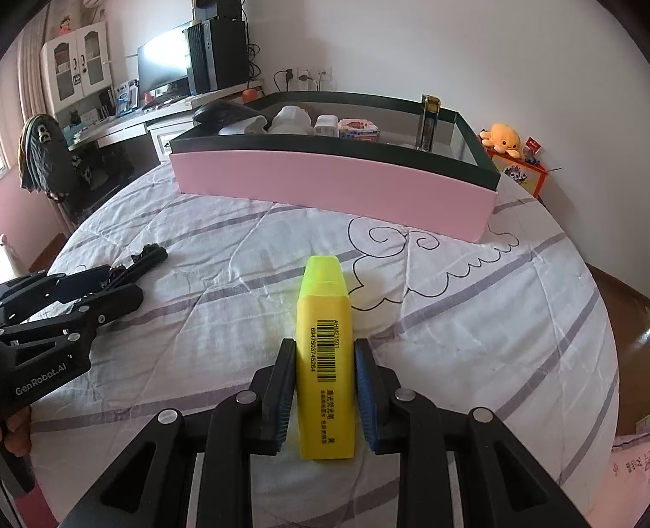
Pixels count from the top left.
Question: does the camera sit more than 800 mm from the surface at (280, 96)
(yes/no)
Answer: No

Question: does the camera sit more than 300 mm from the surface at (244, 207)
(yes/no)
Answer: No

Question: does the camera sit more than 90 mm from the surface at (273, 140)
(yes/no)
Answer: Yes

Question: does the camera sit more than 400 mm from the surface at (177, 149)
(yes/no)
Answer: No

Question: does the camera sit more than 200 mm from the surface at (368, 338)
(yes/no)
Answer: No

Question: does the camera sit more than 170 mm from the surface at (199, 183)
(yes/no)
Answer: Yes

